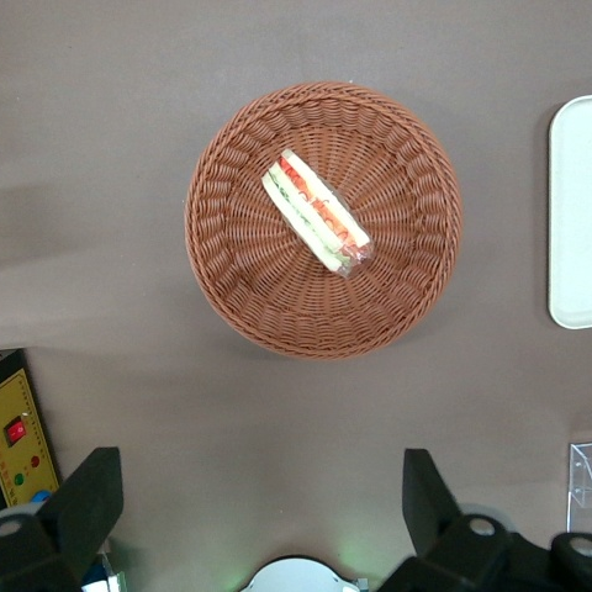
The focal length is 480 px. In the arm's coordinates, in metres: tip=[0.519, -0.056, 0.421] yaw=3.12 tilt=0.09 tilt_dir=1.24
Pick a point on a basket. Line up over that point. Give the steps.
Basket: at (262, 278)
Spot straight below the gripper: (298, 260)
Gap right in the picture ≈ -0.044 m
Gap up in the picture ≈ -0.021 m
Picture right, in the arm's axes = (cos(yaw), sin(yaw)) = (cos(3.12), sin(3.12)) = (-1.000, 0.022)
Picture up, in the arm's axes = (-sin(yaw), cos(yaw)) = (-0.022, -1.000)
Move = gap right * picture right + gap up * picture up = -0.044 * (-1.000, 0.022) + (-0.021) * (-0.022, -1.000) = (0.044, 0.020) m
Target = tip + move = (0.519, -0.056) + (0.044, 0.020) = (0.563, -0.036) m
Distance to move = sqrt(0.044^2 + 0.020^2) = 0.048 m
Already lined up (within 0.02 m)? 0.048 >= 0.02, so no
